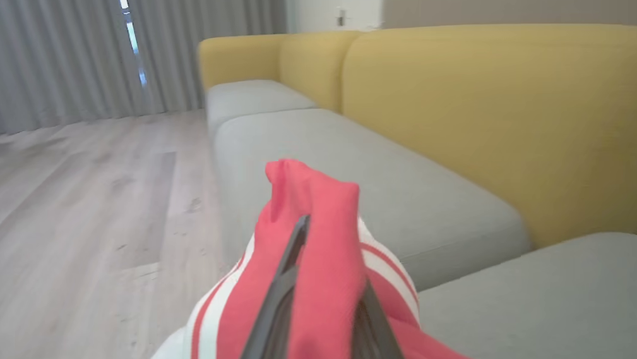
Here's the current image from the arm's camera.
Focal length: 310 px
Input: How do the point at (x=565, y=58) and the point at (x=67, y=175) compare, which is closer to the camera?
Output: point at (x=565, y=58)
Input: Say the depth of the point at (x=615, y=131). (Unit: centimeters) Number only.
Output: 52.7
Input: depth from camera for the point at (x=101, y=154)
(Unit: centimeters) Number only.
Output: 207.5
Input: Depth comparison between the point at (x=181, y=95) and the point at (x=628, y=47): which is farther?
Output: point at (x=181, y=95)
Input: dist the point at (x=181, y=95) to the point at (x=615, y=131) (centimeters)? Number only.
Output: 340.4
